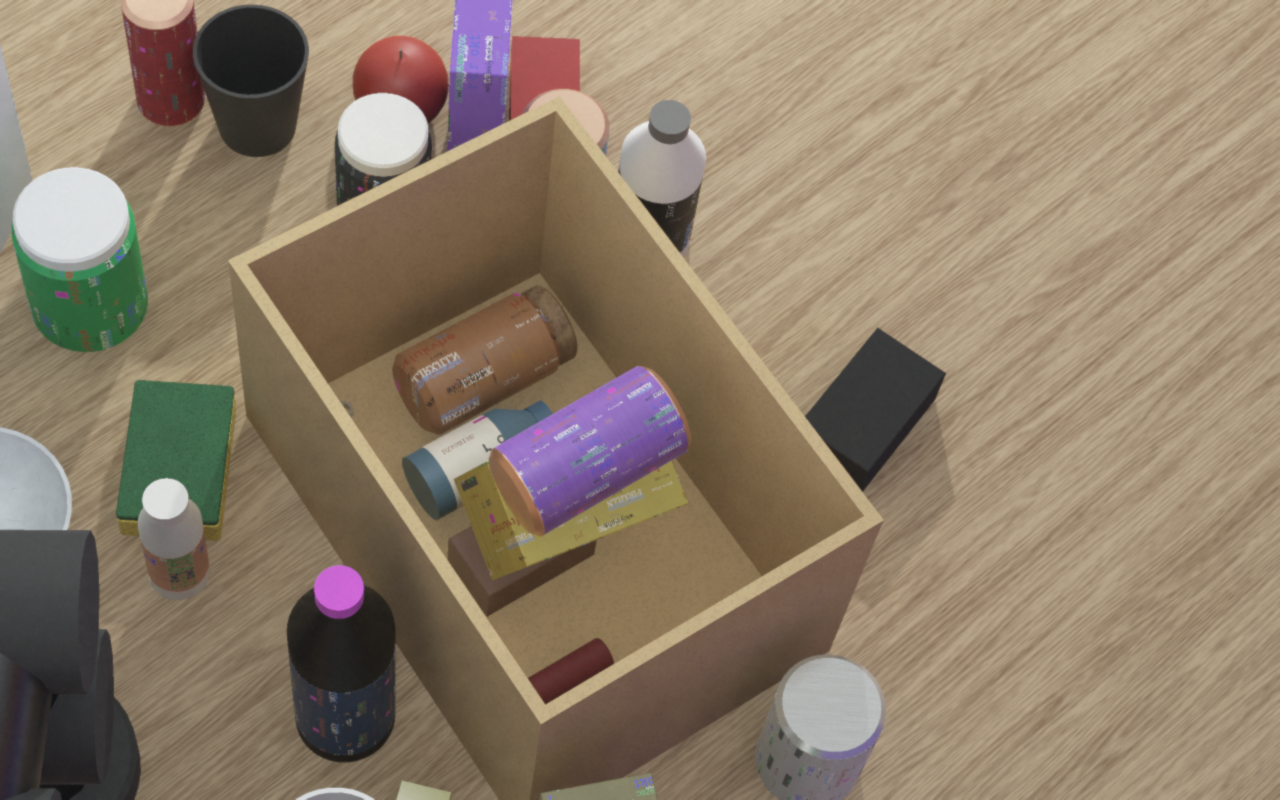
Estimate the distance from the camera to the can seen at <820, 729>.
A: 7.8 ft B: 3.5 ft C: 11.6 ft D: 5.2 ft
D
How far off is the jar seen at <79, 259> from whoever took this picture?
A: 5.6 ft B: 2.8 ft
A
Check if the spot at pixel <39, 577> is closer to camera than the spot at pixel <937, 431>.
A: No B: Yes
B
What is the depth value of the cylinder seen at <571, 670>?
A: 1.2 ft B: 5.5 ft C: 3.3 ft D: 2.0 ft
B
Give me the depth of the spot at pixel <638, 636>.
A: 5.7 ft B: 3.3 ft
A
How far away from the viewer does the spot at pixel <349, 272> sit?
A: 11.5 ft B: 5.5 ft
B
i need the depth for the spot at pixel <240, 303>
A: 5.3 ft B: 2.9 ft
A
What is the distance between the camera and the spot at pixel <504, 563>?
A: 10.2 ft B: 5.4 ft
B
